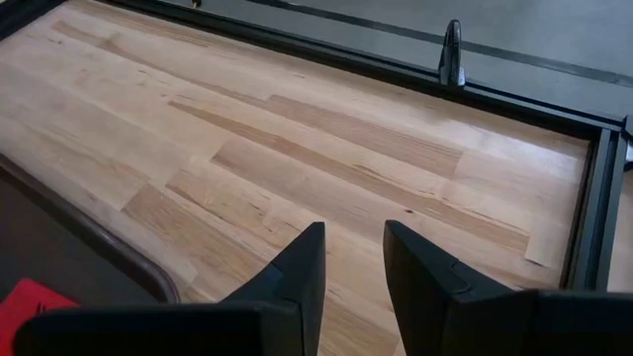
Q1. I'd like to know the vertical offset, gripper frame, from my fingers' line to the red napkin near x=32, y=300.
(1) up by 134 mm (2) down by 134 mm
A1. 2

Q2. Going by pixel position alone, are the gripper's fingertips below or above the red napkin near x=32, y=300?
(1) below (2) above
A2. 2

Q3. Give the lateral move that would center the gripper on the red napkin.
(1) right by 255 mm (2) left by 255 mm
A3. 2

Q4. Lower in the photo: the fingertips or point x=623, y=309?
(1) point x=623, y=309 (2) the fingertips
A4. 1

